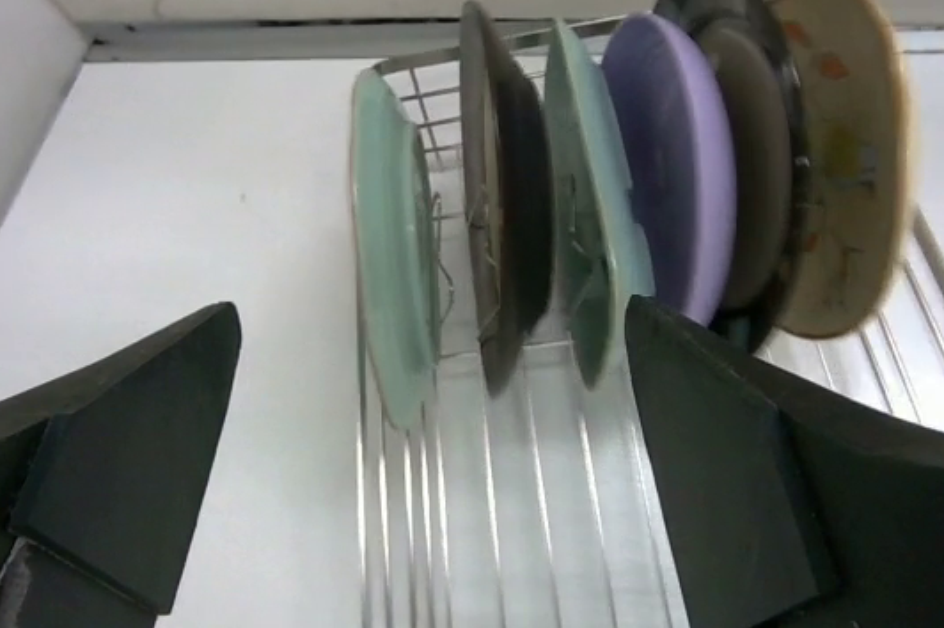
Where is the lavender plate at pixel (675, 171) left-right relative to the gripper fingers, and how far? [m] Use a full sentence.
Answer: The horizontal offset in the image from the tool tip to the lavender plate at pixel (675, 171) is 0.11m right.
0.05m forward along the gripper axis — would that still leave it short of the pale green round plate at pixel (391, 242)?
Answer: Yes.
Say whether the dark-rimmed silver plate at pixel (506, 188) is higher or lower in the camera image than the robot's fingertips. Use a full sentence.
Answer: In the camera image, the dark-rimmed silver plate at pixel (506, 188) appears higher than the robot's fingertips.
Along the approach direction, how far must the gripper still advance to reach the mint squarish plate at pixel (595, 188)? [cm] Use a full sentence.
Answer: Moving straight along its axis, the tool tip reaches the level of the mint squarish plate at pixel (595, 188) after 16cm.
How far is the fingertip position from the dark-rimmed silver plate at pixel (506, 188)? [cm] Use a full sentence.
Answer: The distance separating the dark-rimmed silver plate at pixel (506, 188) from the fingertips is 15cm.
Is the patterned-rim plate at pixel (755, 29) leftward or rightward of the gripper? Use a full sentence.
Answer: Compared with the jaws, the patterned-rim plate at pixel (755, 29) is off to the right.
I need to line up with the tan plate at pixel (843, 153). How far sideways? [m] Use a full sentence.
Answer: Centering the tool tip on the tan plate at pixel (843, 153) calls for a sideways translation of 0.19m right.
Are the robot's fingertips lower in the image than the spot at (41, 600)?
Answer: No.
